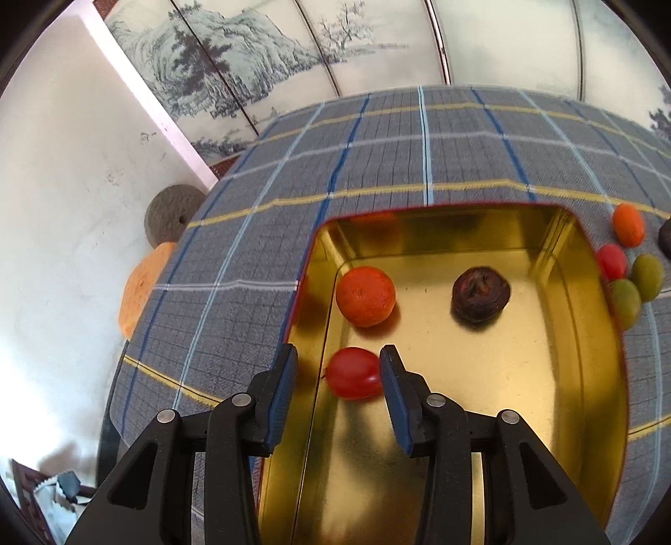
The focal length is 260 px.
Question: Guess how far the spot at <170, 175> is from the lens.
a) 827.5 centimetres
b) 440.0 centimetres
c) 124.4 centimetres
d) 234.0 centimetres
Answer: c

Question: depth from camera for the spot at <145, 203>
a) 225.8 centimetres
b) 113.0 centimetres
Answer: b

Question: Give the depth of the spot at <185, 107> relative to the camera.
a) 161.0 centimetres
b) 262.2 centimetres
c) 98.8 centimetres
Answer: c

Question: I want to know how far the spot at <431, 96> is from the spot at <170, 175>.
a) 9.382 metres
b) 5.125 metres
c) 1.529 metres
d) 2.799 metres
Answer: c

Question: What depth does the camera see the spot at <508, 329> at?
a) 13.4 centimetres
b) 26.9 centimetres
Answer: a

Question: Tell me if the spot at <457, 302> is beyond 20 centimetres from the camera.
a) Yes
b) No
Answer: b

